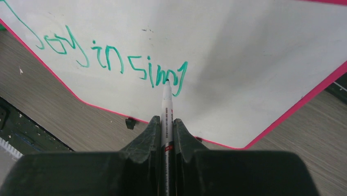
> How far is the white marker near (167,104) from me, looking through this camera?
About 14.6 cm from the camera.
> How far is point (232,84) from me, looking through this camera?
About 17.8 cm from the camera.
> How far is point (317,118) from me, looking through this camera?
About 31.2 cm from the camera.
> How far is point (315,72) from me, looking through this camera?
About 13.3 cm from the camera.
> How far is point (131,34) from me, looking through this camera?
About 16.6 cm from the camera.
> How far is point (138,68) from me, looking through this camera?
About 21.0 cm from the camera.
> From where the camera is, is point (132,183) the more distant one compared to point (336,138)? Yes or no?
No.
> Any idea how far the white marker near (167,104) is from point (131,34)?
Estimated: 7.6 cm.
